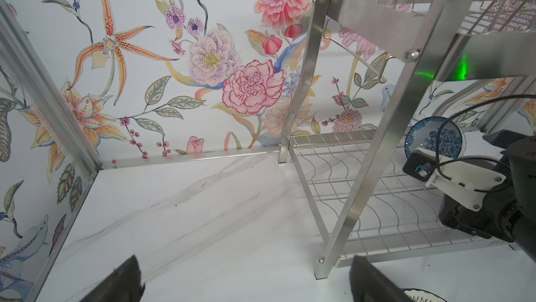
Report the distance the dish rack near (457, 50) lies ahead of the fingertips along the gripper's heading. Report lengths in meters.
0.092m
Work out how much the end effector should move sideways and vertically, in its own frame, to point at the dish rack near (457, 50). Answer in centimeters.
right by 14.4cm / up by 7.8cm
